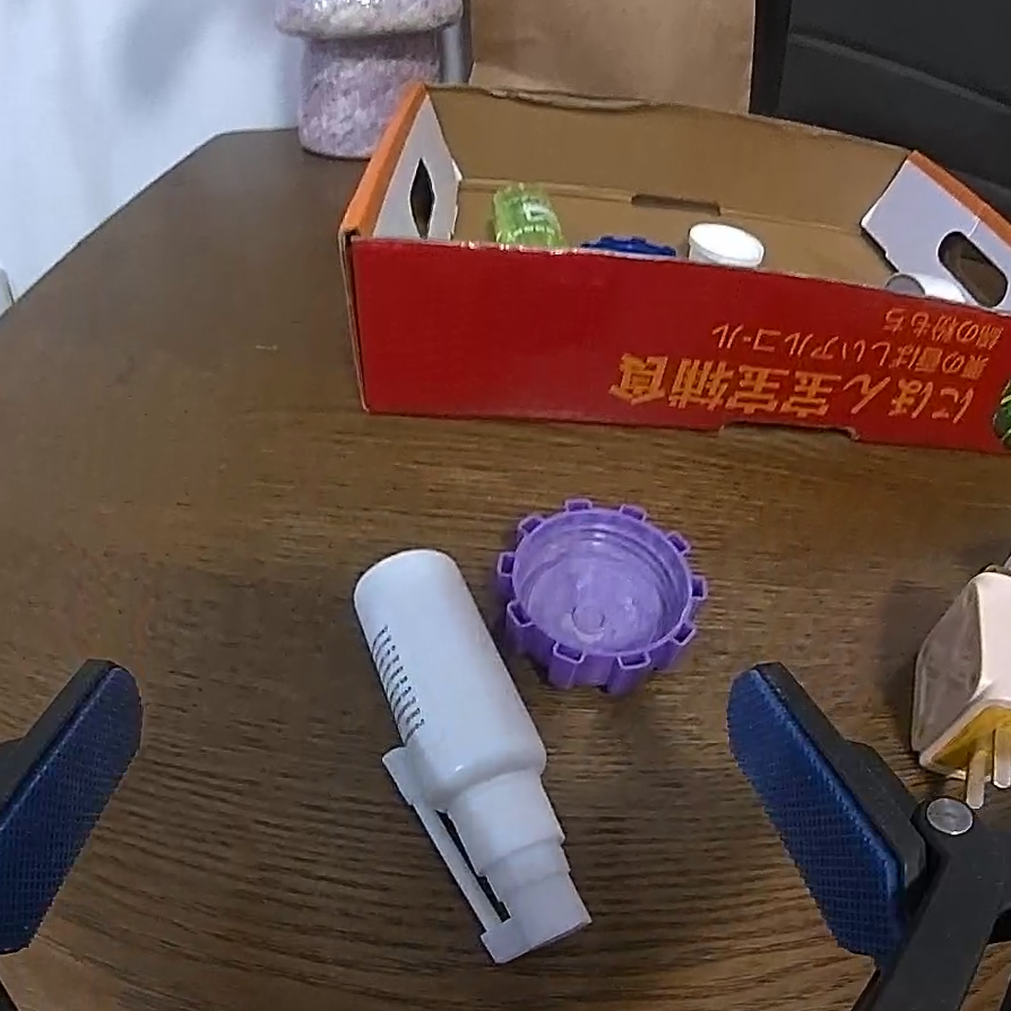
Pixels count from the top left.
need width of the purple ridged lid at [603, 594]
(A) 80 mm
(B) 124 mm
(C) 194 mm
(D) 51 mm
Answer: D
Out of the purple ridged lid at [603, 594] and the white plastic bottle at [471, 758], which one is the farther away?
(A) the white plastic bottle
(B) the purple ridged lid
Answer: B
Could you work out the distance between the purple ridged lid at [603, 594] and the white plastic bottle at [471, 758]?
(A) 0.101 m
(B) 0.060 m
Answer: B
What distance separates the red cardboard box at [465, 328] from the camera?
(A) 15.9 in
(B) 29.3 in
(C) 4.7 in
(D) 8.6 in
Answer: D
